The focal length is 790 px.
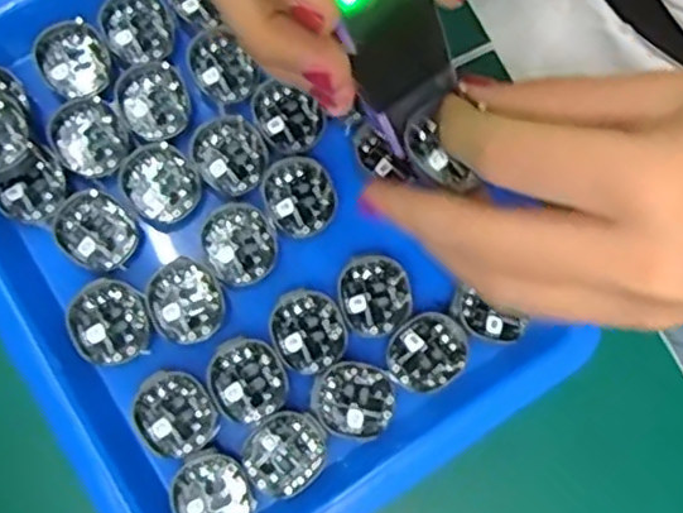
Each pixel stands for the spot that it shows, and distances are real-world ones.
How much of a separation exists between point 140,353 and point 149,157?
0.068m

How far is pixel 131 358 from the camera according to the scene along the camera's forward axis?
271 millimetres

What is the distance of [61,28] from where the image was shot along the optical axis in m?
0.286

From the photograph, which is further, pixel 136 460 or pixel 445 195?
pixel 136 460

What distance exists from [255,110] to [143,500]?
138 millimetres

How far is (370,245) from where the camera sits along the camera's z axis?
284 mm

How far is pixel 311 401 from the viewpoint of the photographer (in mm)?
273

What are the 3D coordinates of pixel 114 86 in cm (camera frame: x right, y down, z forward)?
(-8.2, -6.1, 28.6)

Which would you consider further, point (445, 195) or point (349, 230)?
point (349, 230)

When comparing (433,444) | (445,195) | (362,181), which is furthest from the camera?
(362,181)

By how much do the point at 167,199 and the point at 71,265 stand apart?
3.9 cm

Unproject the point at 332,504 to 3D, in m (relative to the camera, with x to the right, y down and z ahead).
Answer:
(-0.003, 0.079, 0.257)

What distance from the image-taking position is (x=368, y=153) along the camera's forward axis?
0.946ft

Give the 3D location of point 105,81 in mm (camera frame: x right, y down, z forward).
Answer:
(-86, -64, 289)

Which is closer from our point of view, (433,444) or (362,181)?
(433,444)

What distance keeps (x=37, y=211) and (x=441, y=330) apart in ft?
0.479

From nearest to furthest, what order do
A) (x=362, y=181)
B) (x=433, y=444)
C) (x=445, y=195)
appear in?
(x=445, y=195)
(x=433, y=444)
(x=362, y=181)

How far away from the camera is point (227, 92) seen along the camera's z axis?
0.952 feet

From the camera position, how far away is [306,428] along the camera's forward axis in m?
0.270

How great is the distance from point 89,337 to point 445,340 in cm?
12.1

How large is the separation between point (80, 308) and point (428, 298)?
0.120m

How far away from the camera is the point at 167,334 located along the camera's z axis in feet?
0.897

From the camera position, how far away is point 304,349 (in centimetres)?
27.6
